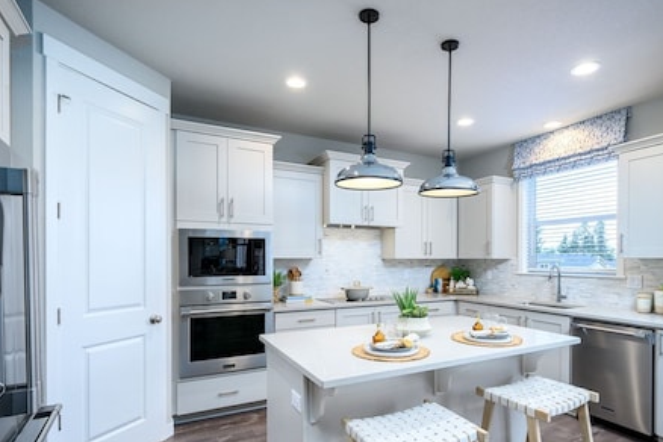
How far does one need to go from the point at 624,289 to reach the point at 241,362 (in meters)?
3.50

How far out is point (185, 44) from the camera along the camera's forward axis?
8.92ft

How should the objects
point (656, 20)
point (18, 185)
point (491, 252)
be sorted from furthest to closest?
point (491, 252) > point (656, 20) > point (18, 185)

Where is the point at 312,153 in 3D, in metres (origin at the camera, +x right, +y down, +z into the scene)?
(-0.19, -0.73, 4.57)

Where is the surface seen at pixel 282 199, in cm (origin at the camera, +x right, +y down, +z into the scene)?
(-47, -20, 405)

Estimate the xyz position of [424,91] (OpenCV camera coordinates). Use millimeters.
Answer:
(767, -1027, 3265)

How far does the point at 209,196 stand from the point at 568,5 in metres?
2.79

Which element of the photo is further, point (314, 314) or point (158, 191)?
point (314, 314)

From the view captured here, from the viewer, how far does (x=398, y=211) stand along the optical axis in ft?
15.0

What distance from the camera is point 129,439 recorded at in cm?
260

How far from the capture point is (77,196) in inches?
96.4

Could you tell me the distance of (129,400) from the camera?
8.64ft

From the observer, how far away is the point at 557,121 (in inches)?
151

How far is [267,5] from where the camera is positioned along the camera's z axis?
227 centimetres

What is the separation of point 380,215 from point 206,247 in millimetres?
1948

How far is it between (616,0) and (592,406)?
287cm

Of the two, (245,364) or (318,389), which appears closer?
(318,389)

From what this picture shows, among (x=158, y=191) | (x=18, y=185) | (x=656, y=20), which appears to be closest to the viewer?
(x=18, y=185)

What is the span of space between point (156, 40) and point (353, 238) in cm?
276

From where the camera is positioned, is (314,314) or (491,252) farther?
(491,252)

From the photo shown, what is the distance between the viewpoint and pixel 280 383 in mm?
1982

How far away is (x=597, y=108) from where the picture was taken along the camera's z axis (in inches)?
137

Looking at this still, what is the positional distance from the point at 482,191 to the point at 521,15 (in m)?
2.64
